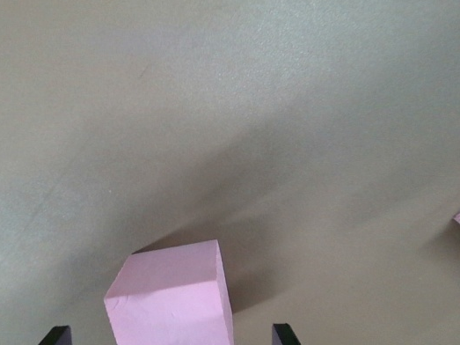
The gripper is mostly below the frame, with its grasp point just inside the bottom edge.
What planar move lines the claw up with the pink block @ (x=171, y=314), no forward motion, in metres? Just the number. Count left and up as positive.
(0.001, 0.003)

